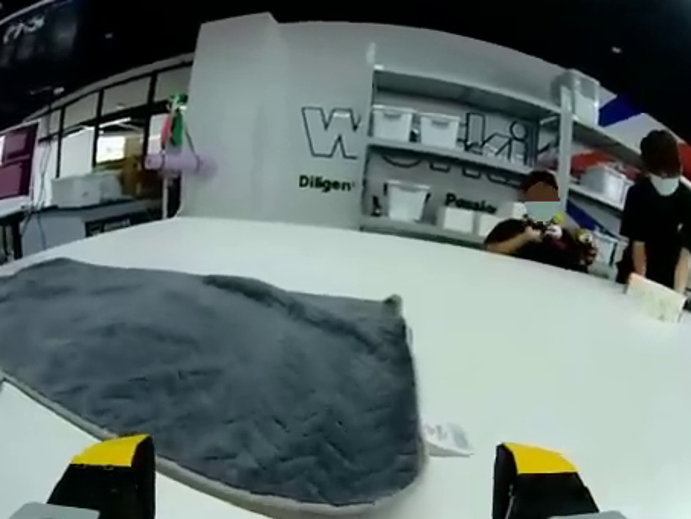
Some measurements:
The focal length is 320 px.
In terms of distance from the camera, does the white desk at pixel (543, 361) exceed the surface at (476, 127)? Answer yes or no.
No.
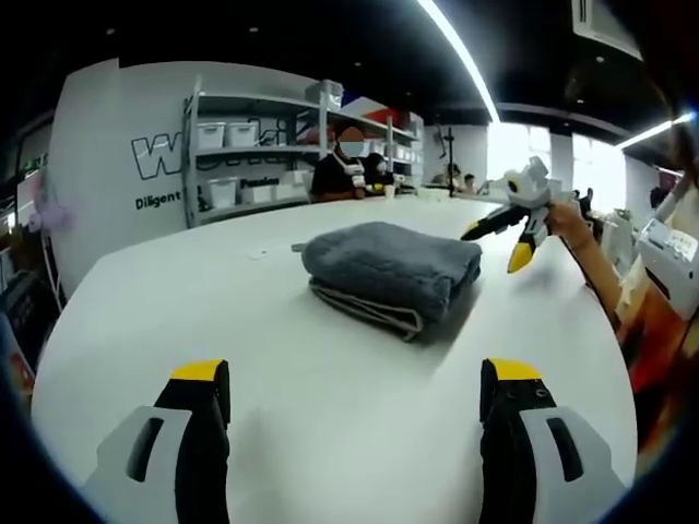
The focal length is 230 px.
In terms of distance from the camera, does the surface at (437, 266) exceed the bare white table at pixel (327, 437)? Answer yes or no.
Yes.
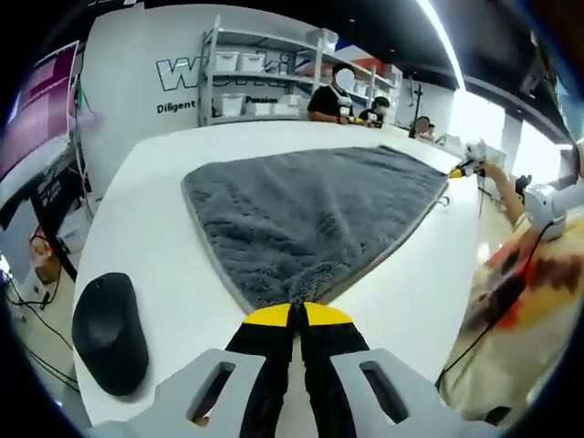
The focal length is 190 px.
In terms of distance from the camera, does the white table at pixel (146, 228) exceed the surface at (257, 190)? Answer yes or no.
No.
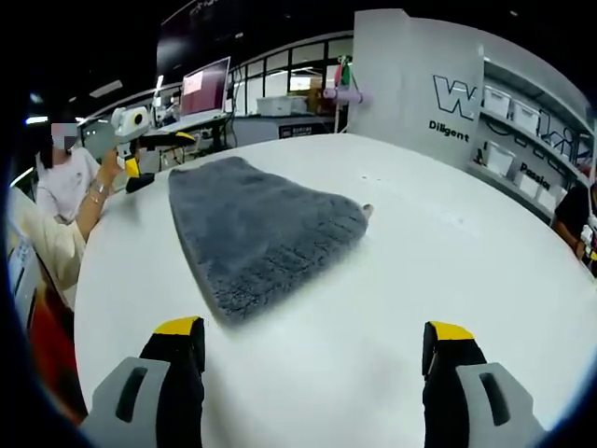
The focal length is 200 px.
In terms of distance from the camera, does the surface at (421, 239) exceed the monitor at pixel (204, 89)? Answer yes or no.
No.
